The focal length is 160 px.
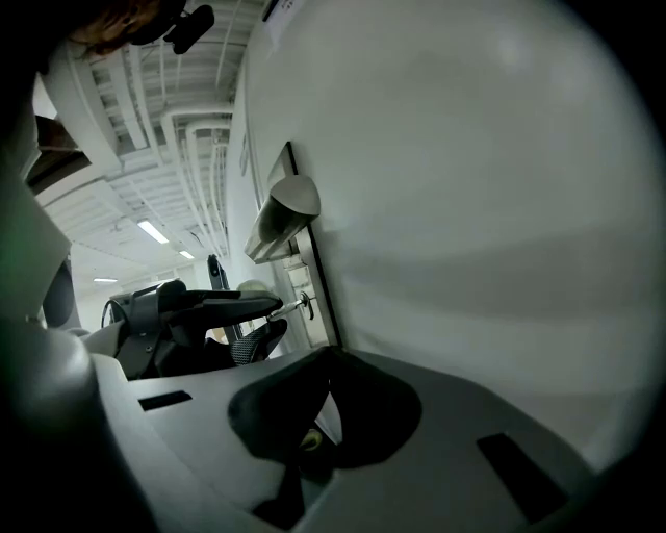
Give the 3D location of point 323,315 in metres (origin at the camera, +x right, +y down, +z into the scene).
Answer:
(-0.011, 0.052, 0.172)

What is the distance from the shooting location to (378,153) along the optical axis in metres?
0.084

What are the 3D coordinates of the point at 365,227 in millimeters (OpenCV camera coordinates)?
(24, -31, 109)

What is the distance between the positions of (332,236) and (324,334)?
0.114m

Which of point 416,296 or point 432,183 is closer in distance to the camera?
point 432,183

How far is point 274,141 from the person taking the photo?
18.9 centimetres

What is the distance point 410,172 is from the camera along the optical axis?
0.240ft

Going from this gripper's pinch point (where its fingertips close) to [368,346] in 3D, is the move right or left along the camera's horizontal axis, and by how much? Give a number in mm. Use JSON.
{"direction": "right", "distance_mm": 41}

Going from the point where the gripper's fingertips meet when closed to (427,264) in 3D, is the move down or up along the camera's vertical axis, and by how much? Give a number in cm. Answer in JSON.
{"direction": "up", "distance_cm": 5.6}

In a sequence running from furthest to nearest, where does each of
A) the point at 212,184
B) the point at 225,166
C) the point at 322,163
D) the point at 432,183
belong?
the point at 212,184 → the point at 225,166 → the point at 322,163 → the point at 432,183

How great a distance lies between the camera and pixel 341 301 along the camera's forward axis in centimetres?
15.6

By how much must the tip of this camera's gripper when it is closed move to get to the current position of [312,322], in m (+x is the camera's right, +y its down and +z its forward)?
(-0.018, 0.013, 0.086)

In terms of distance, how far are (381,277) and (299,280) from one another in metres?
0.110

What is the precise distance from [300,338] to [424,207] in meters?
0.343

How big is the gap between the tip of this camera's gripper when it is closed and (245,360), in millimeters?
73

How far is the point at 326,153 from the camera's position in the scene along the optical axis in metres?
0.118

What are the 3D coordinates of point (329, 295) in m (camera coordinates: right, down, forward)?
(-0.004, 0.028, 0.172)

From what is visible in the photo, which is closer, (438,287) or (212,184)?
(438,287)

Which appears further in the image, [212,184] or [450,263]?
[212,184]

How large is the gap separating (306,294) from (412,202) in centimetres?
14.6

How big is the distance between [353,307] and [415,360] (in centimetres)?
6.9

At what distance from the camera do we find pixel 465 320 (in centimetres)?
6.8

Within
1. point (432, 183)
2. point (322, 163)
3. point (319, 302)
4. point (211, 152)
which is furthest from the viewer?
point (211, 152)

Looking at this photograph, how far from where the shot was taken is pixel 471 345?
0.216 feet

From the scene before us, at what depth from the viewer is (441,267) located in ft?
0.244

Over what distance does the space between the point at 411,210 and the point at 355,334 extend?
124 mm

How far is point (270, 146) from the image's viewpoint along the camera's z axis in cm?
20.2
